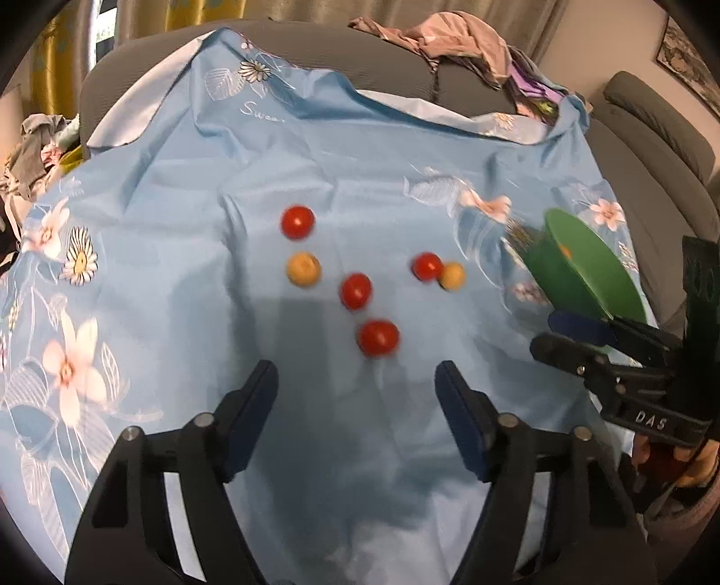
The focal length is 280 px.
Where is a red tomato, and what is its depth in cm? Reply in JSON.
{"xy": [298, 220], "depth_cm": 23.1}
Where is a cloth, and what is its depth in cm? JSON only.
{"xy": [148, 271], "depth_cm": 17.4}
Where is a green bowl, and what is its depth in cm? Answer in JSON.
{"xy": [578, 257], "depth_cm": 32.1}
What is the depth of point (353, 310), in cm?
21.1
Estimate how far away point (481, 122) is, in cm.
49.7
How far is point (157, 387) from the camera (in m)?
0.140
